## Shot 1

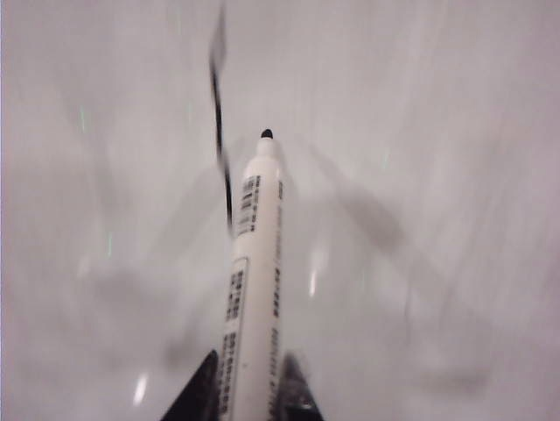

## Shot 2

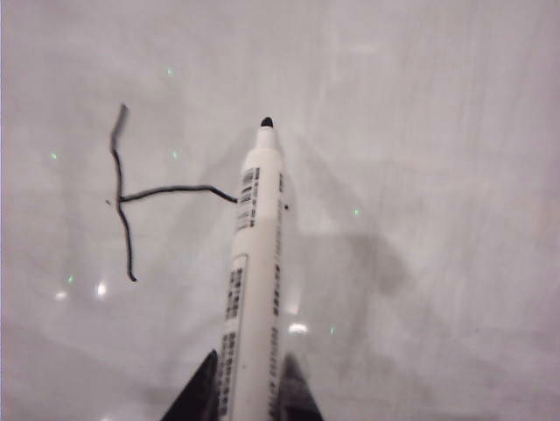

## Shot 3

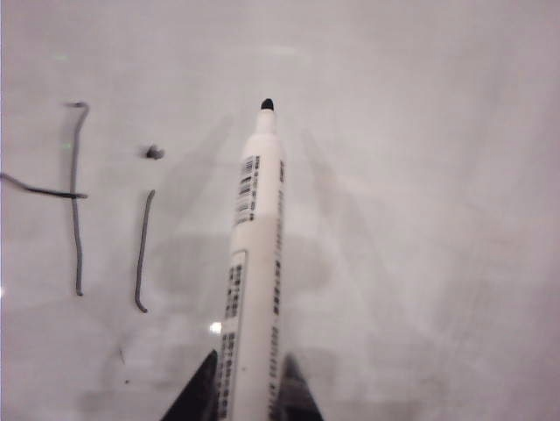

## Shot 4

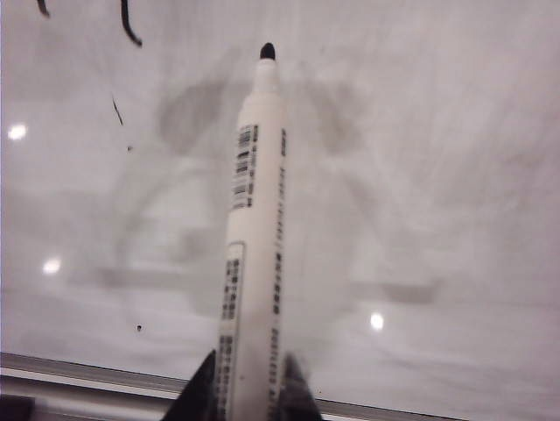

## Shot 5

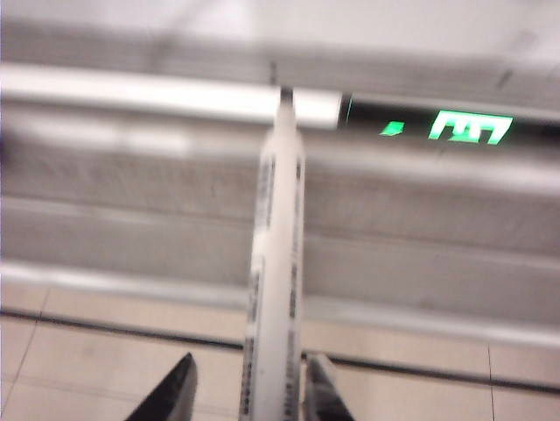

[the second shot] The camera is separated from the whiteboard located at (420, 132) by 6.2 inches.
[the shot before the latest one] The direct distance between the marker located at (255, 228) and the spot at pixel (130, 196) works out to 4.3 inches.
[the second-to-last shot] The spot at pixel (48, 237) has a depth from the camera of 8.0 inches.
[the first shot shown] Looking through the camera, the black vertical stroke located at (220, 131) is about 7.1 inches away.
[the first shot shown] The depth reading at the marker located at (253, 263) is 4.3 inches.
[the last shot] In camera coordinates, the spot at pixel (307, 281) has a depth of 5.0 inches.
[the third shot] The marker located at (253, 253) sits 3.6 inches from the camera.
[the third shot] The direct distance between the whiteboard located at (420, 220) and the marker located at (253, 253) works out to 4.6 inches.
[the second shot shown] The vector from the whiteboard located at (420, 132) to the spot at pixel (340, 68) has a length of 1.6 inches.
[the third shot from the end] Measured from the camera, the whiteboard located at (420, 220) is 7.3 inches away.
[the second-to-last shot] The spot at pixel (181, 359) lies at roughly 10.8 inches from the camera.
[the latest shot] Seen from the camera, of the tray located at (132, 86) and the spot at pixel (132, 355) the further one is the spot at pixel (132, 355).
